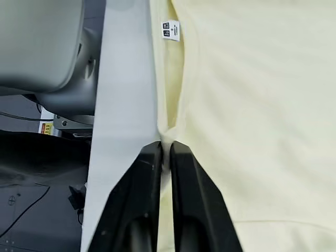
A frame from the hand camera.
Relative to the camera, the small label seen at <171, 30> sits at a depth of 15 cm.
